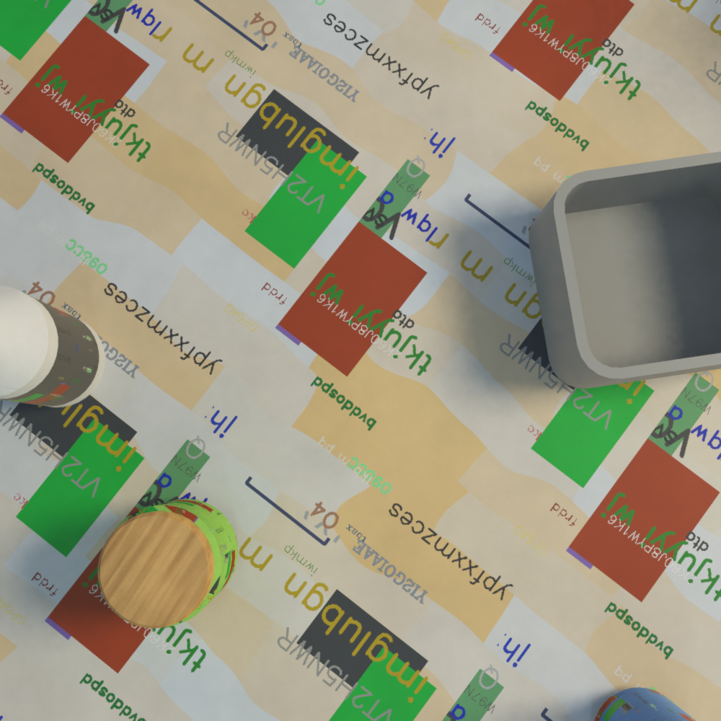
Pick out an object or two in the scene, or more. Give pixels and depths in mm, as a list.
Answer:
- jar [167,562]: 515 mm

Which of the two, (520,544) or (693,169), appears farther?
(520,544)

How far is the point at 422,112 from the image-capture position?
0.650 meters

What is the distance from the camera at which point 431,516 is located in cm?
61.7

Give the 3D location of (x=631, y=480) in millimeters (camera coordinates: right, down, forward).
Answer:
(198, 88, 621)

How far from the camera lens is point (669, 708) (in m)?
0.552

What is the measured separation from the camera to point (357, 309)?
2.079ft

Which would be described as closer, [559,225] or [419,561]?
[559,225]

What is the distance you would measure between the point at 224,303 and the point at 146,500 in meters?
0.155

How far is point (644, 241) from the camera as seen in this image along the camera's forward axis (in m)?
0.637

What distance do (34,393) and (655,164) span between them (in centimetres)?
42.9

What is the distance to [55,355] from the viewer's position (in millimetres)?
529

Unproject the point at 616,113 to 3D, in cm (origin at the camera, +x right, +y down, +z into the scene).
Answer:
(19.6, -18.9, 65.0)

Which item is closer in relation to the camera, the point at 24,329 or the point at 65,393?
the point at 24,329

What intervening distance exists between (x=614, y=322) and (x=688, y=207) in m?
0.105

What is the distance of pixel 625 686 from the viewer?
0.605 meters

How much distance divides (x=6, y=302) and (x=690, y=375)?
0.473 metres

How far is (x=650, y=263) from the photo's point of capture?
635 mm
